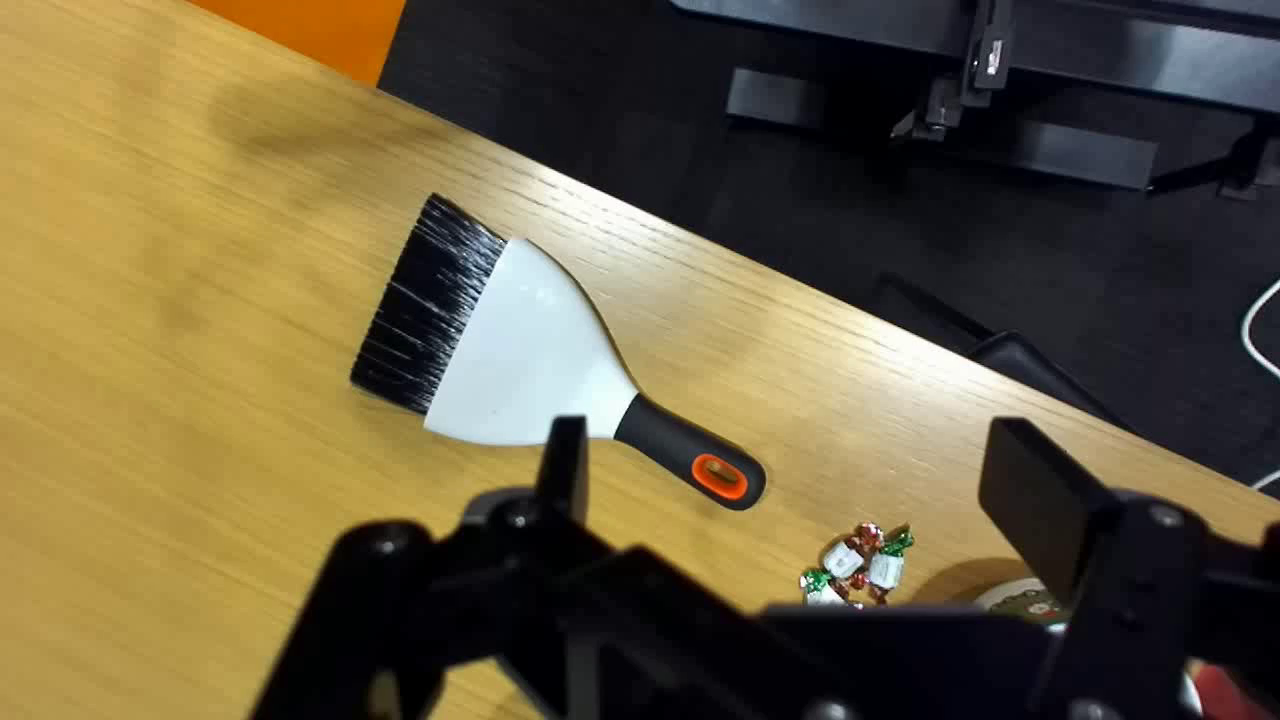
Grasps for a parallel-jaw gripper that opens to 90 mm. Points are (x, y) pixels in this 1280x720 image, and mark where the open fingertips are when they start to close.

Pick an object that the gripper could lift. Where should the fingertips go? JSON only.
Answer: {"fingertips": [[817, 536], [904, 585]]}

